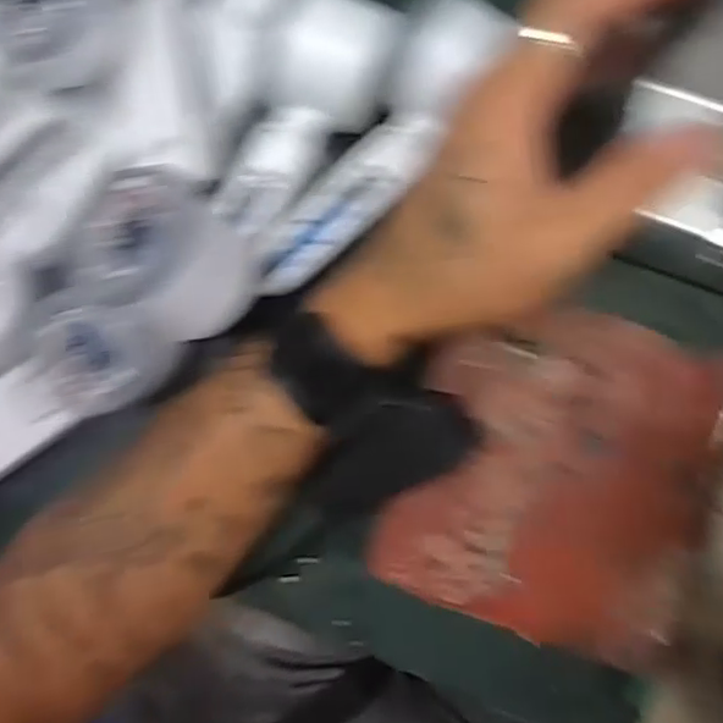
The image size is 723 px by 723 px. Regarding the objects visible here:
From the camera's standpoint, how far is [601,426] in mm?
335

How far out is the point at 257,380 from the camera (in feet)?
0.99

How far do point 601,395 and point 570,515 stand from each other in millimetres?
54

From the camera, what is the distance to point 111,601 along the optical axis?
30.6 centimetres

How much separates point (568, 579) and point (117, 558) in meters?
0.19

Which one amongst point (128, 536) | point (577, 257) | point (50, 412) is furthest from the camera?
point (50, 412)

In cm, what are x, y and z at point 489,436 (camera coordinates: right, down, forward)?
(5.6, 3.2, 33.6)

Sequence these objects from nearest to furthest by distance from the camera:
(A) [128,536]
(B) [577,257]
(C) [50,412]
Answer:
(B) [577,257], (A) [128,536], (C) [50,412]

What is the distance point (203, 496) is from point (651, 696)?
23.5 centimetres

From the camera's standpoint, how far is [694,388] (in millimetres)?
352

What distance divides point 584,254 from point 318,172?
129mm

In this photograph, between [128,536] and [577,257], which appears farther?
[128,536]

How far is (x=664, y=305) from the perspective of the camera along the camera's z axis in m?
0.38

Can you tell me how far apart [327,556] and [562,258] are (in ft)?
0.63

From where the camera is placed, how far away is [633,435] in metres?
0.34

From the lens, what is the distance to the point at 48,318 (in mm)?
324

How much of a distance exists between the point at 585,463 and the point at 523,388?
1.66 inches

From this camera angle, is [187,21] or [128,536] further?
[187,21]

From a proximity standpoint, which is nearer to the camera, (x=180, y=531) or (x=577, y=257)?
(x=577, y=257)

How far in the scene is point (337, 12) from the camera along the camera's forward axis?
1.060 ft

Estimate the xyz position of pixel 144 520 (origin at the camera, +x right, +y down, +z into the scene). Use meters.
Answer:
(-0.089, 0.064, 0.304)

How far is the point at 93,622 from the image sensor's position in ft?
1.00

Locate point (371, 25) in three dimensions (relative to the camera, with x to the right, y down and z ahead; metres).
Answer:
(0.004, -0.150, 0.324)
